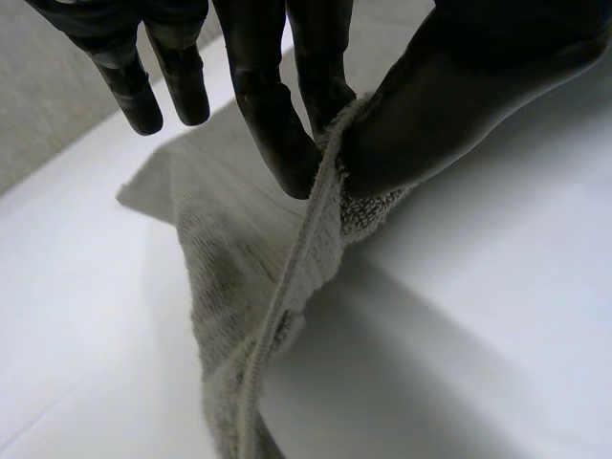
the point at [495, 317] depth from viewpoint (centimetres) ... 17.5
the point at [43, 279]-the point at [383, 365] closer to camera ... point at [383, 365]
the point at [503, 329] distance from lens (centimetres) ... 17.1
the point at [596, 205] range from camera (centimetres) ... 19.2
the point at [383, 365] → the point at [393, 443] length (centimetres) ... 3.3
the point at [393, 443] distance to camera (centimetres) ... 15.8
depth to the point at [142, 235] (centimetres) ... 33.3
